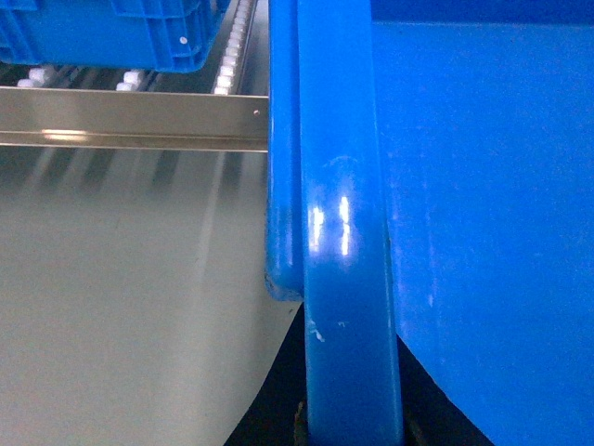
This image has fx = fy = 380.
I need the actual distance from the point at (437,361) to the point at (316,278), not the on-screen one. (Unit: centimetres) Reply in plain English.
Taking depth into account, the point at (437,361) and the point at (316,278) are 17.0 cm apart.
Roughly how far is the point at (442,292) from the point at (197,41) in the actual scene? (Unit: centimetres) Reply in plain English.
The point at (442,292) and the point at (197,41) are 57.1 cm apart.
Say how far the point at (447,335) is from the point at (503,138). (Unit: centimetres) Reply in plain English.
The Euclidean distance from the point at (447,335) to the point at (503,138) measures 13.4 cm.
